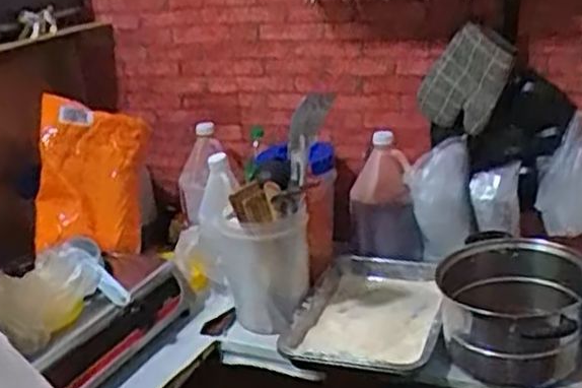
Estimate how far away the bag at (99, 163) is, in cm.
155.9
